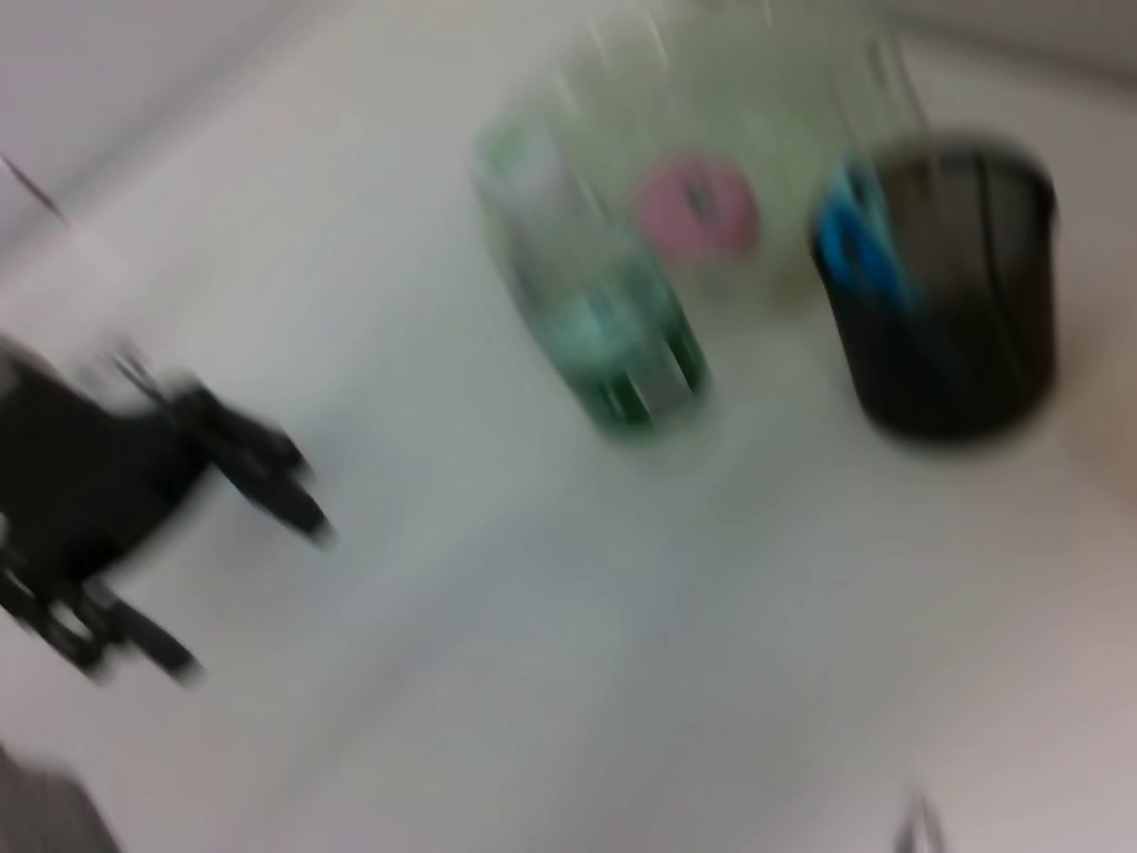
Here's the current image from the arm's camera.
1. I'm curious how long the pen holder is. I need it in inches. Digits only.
4.6
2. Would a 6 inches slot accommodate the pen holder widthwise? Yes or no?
yes
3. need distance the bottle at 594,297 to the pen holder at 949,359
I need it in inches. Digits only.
5.2
